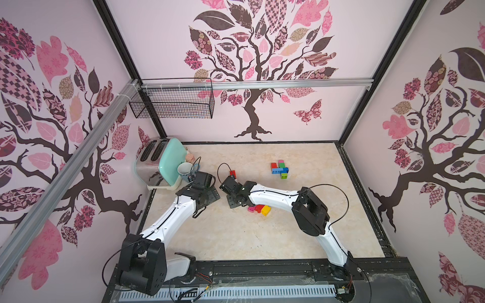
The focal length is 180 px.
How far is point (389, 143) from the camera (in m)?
0.849
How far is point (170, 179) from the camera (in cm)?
94.3
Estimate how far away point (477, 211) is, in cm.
54.4
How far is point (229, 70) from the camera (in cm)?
90.8
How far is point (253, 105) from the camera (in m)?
1.078
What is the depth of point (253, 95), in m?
1.028
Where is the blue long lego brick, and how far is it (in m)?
(280, 170), 1.057 m
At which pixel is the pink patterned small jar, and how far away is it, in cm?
(189, 158), 101.0 cm
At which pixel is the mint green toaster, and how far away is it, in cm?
(156, 162), 89.4 cm
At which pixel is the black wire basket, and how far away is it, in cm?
(193, 98), 96.0 cm
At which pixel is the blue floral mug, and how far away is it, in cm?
(187, 169), 100.6 cm
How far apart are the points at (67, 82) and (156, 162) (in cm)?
42.6
